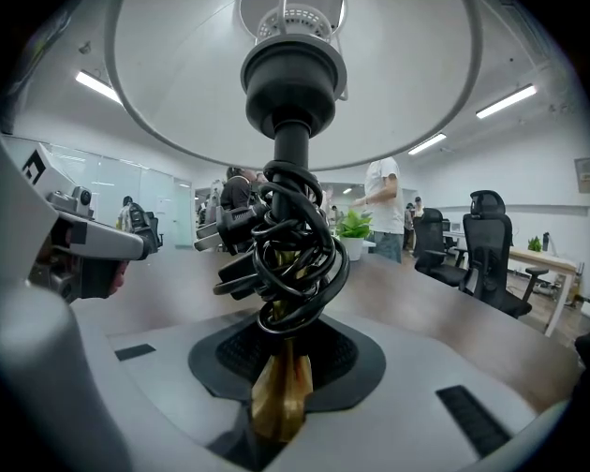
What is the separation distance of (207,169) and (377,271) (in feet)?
17.275

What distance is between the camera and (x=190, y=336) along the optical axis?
165mm

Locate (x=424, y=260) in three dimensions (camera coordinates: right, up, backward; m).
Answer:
(1.323, -0.257, -1.132)

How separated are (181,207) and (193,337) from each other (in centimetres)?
505.4

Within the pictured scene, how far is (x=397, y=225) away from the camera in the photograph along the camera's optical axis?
0.930 meters

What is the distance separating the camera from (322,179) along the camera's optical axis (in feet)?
13.084

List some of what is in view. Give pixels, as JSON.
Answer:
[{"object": "brass stem", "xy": [278, 407]}]

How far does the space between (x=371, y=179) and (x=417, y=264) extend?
1.064m

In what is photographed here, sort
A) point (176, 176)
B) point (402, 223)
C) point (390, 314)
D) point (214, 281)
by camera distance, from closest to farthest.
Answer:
1. point (390, 314)
2. point (214, 281)
3. point (402, 223)
4. point (176, 176)

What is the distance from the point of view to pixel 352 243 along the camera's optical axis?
0.536 metres

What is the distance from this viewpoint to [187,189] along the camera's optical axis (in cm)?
393.7

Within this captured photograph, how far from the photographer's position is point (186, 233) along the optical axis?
4102mm

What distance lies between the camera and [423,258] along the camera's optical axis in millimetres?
1138

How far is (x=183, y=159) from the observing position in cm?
342.6

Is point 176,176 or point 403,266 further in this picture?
point 176,176

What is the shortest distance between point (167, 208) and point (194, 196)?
122.4 centimetres

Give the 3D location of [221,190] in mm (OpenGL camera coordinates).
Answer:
(-563, 347, -984)

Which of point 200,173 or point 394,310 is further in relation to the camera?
point 200,173
